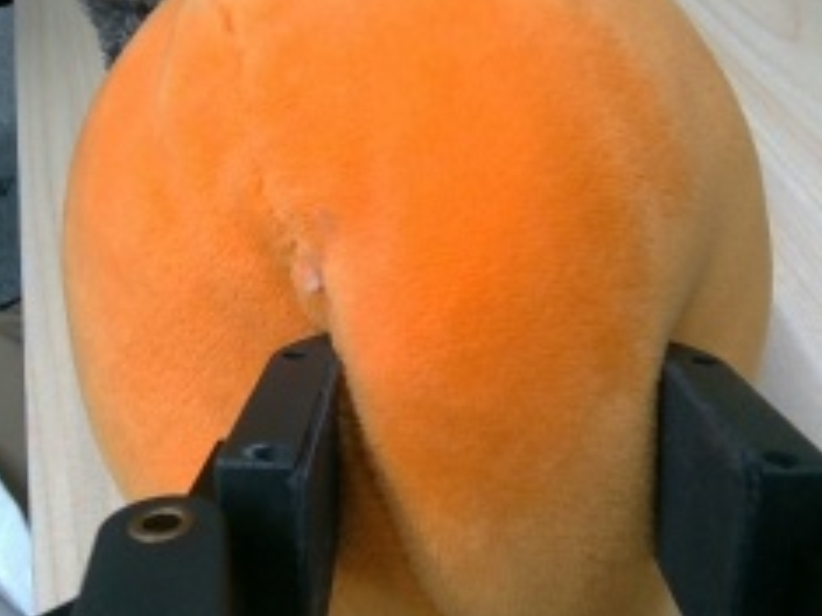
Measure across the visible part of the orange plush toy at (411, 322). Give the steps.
Real span ~ 10.5 cm
Edge pixels: (71, 322), (764, 322)
Apparent span = 764 - 71 = 693 px
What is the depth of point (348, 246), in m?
0.088
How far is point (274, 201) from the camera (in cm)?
9.1
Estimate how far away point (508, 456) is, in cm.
8.7
